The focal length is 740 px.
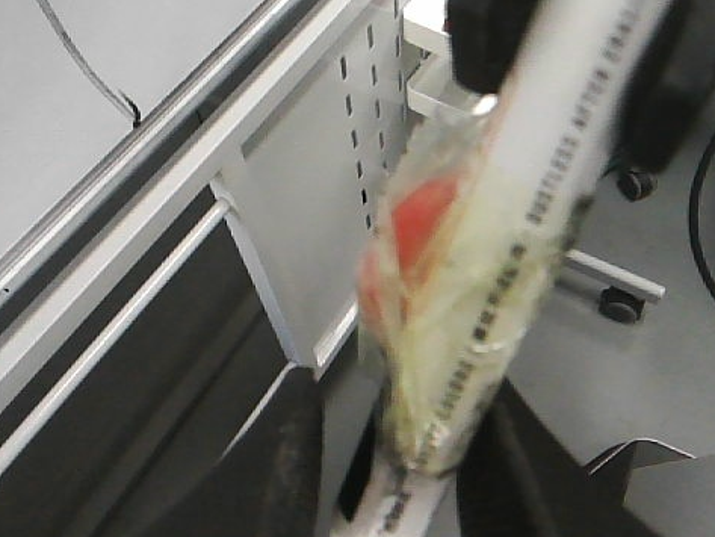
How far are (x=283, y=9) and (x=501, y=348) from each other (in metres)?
0.417

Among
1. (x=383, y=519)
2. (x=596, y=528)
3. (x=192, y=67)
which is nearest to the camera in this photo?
(x=596, y=528)

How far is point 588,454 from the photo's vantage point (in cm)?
114.6

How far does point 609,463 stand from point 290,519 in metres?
1.052

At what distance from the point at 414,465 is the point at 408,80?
651mm

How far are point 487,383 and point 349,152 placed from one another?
22.91 inches

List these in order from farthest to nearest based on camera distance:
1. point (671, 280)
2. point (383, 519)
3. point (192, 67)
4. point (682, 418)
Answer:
point (671, 280) > point (682, 418) > point (192, 67) > point (383, 519)

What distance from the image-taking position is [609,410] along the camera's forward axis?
1.175 metres

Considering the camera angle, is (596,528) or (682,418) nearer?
(596,528)

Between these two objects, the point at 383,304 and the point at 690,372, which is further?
the point at 690,372

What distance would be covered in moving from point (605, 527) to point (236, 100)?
1.395ft

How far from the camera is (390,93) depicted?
0.687m

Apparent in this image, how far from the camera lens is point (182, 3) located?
38.7 centimetres

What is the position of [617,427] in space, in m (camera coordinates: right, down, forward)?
(0.401, 0.243, 1.160)

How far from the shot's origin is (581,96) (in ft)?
0.237

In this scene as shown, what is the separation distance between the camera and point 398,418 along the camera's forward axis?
0.306ft

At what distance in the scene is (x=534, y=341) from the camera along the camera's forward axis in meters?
1.244

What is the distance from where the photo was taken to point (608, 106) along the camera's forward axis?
0.073 metres

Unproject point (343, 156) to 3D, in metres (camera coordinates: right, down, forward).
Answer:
(-0.012, -0.098, 0.649)

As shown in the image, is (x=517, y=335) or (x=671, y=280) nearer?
(x=517, y=335)

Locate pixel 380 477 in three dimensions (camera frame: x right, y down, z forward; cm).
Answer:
(0.3, 2.8, 10.2)

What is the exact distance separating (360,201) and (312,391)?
61.9 centimetres

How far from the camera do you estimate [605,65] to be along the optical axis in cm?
7.1
